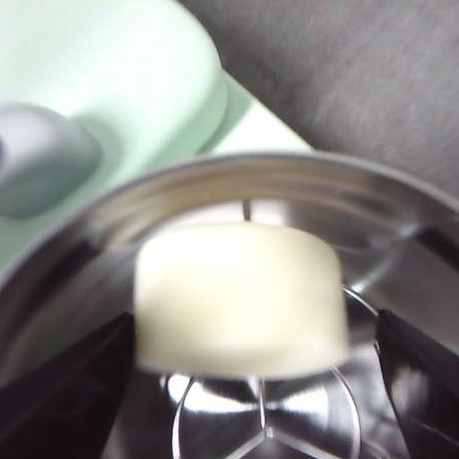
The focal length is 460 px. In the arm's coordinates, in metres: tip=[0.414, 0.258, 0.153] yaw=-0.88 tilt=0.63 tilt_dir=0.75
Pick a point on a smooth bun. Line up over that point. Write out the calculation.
Smooth bun: at (238, 295)
Spot straight below the gripper: (259, 326)
Error right in the picture ≈ -0.005 m
Error up in the picture ≈ 0.007 m
Picture right, in the arm's axes = (cos(yaw), sin(yaw)) = (cos(-0.88), sin(-0.88)) = (0.637, -0.771)
Picture up, in the arm's axes = (-sin(yaw), cos(yaw)) = (0.771, 0.637)
Move = error right × picture right + error up × picture up = -0.005 × (0.637, -0.771) + 0.007 × (0.771, 0.637) = (0.002, 0.008) m
New position = tip + move = (0.414, 0.258) + (0.002, 0.008) = (0.416, 0.266) m
Length of the move = √(0.002² + 0.008²) = 0.008 m
Lined up already (within 0.02 m)? 0.008 < 0.02, so yes
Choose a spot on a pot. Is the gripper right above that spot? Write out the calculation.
Pot: at (328, 173)
Spot straight below the gripper: (259, 326)
Error right in the picture ≈ 0.017 m
Error up in the picture ≈ 0.036 m
Picture right, in the arm's axes = (cos(yaw), sin(yaw)) = (cos(-0.88), sin(-0.88)) = (0.637, -0.771)
Picture up, in the arm's axes = (-sin(yaw), cos(yaw)) = (0.771, 0.637)
Move = error right × picture right + error up × picture up = 0.017 × (0.637, -0.771) + 0.036 × (0.771, 0.637) = (0.039, 0.010) m
New position = tip + move = (0.414, 0.258) + (0.039, 0.010) = (0.453, 0.268) m
Length of the move = √(0.039² + 0.010²) = 0.040 m
Lined up (within 0.02 m)? 0.040 ≥ 0.02, so no
